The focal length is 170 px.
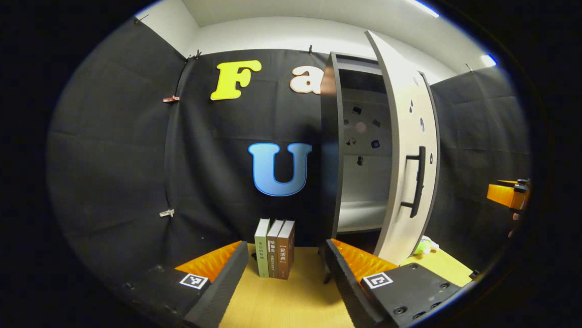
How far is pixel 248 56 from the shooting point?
797 millimetres

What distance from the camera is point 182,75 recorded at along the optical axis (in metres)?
0.699

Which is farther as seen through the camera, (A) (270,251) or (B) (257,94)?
(B) (257,94)

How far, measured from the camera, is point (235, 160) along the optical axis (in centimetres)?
82.6

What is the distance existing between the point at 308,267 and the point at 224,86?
1.161m

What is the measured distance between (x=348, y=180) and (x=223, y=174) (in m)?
0.625

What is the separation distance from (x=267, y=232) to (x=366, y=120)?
2.381ft

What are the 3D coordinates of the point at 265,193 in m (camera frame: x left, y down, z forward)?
(0.137, 0.179, 0.849)

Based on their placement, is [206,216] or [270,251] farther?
[206,216]

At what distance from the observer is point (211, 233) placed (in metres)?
0.781

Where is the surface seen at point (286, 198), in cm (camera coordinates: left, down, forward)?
(2.5, 20.8, 85.7)

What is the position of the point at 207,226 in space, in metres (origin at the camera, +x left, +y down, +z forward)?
(0.471, 0.402, 0.769)

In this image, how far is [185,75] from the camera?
2.325ft

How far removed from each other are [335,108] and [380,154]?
1.424 ft

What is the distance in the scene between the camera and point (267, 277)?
0.515m

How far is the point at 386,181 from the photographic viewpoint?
2.346 feet

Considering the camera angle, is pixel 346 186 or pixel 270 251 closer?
pixel 270 251

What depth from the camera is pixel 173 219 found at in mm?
652

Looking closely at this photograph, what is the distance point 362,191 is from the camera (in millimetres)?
720

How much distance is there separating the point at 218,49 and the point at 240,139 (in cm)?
82.9

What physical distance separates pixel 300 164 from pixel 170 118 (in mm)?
784
